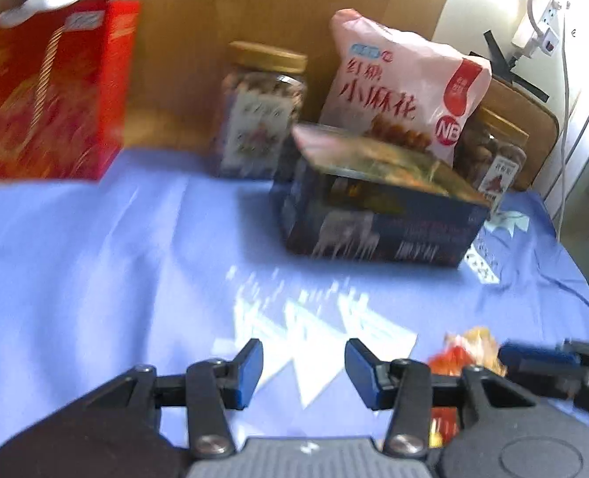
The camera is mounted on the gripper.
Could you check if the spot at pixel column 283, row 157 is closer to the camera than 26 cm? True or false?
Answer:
False.
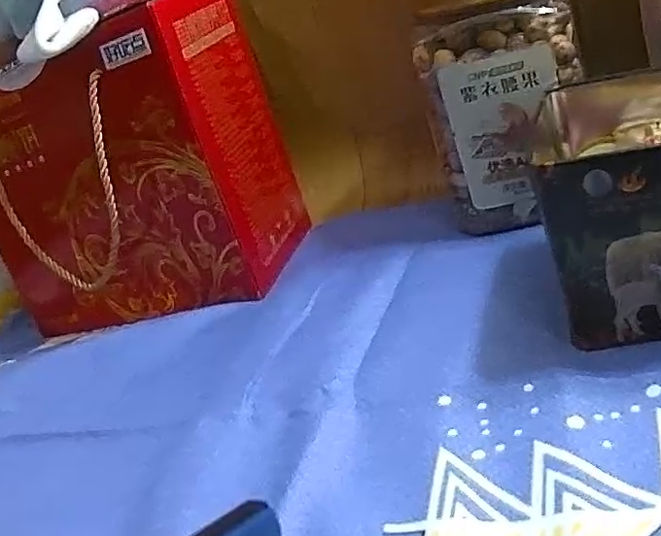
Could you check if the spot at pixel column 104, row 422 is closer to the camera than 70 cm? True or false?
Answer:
True.
